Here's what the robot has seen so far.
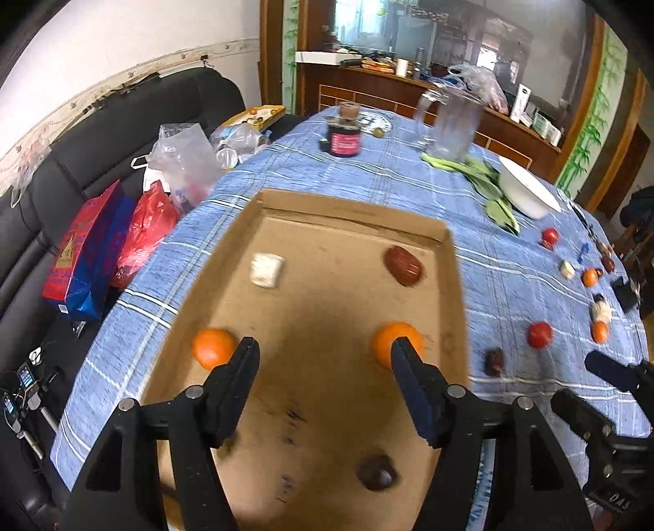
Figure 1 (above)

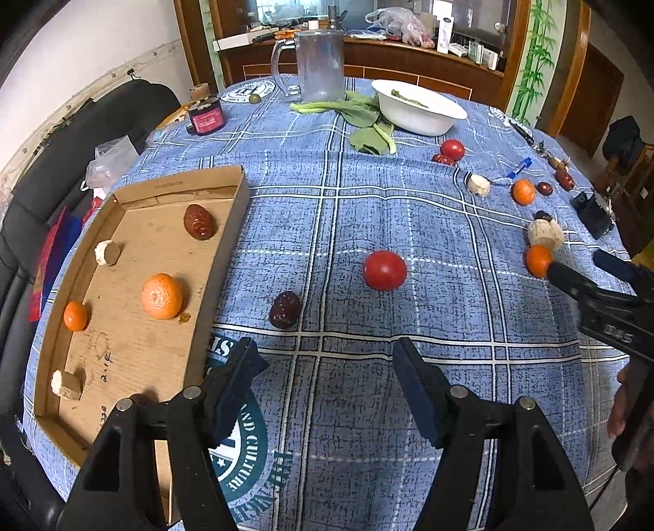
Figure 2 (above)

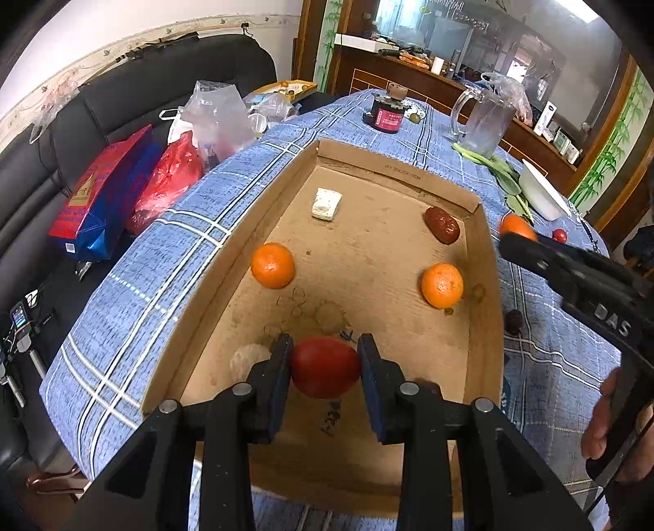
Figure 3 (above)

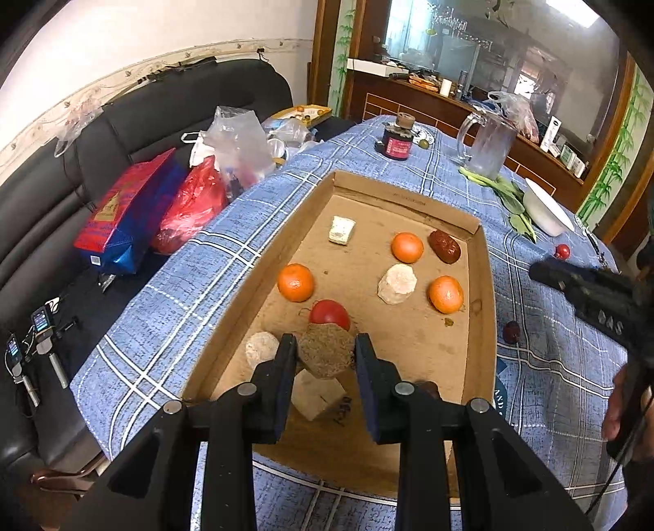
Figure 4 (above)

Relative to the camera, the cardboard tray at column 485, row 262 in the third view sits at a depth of 0.205 m.
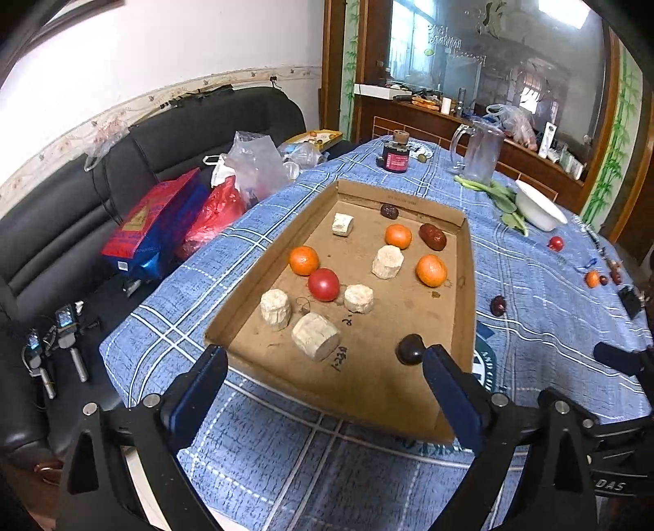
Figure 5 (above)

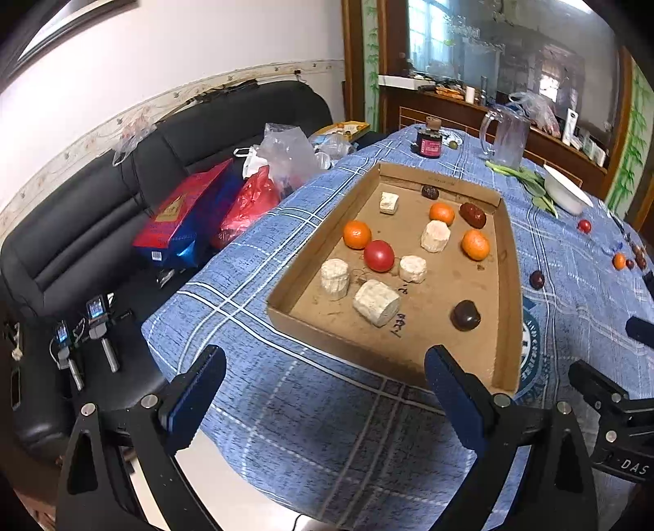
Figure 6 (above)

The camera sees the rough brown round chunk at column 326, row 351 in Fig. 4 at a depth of 0.107 m.
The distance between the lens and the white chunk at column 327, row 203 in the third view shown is 0.206 m.
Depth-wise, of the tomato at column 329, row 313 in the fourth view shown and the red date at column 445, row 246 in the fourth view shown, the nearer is the tomato.
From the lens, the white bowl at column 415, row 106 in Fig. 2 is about 0.251 m away.
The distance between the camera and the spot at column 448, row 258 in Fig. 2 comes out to 0.202 m.
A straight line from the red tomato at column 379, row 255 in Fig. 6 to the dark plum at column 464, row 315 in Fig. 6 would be 0.097 m long.
